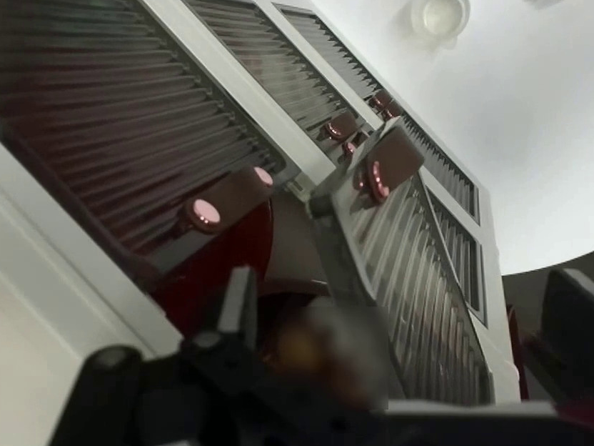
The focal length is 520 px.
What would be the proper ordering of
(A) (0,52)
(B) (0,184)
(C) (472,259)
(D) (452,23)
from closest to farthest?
(B) (0,184), (A) (0,52), (C) (472,259), (D) (452,23)

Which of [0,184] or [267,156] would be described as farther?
[267,156]

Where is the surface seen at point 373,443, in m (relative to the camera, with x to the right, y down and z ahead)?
(0.012, 0.034, 0.080)

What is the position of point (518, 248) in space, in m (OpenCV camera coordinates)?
(0.395, 0.046, 0.931)

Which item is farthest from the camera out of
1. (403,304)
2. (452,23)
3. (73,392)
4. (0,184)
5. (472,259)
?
(452,23)

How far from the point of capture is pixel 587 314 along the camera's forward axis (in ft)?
0.445

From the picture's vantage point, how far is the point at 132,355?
10.8 cm

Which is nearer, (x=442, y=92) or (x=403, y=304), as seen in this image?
(x=403, y=304)

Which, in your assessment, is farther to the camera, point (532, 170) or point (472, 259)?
point (532, 170)

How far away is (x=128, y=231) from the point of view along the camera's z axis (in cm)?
21.3

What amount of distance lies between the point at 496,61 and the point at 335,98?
40.0cm

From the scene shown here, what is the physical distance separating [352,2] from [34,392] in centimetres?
86.9

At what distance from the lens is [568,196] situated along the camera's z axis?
2.899ft

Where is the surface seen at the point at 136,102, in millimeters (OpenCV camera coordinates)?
(-88, -66, 288)

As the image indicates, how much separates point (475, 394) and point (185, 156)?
0.236 meters

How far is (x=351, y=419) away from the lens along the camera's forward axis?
86mm

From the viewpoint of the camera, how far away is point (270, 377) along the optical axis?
0.322 ft

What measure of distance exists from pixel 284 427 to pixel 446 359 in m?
0.281

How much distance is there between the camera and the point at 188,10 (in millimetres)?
419

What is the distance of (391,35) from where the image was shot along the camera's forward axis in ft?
2.944

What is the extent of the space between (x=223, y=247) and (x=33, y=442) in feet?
0.361

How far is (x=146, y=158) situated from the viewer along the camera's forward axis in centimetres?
25.8

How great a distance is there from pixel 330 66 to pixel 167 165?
45.5 centimetres
